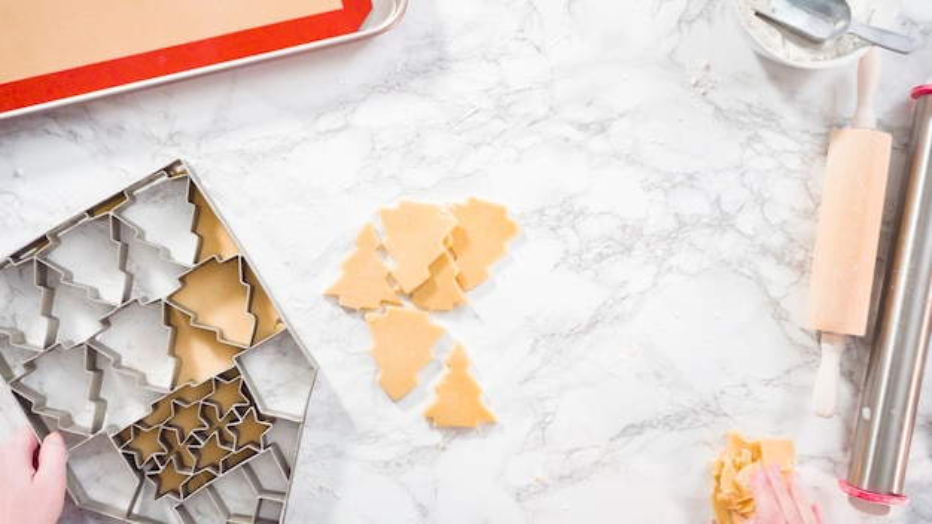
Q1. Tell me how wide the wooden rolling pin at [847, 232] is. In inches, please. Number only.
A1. 2.3

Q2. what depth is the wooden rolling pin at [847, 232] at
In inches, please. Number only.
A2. 47.0

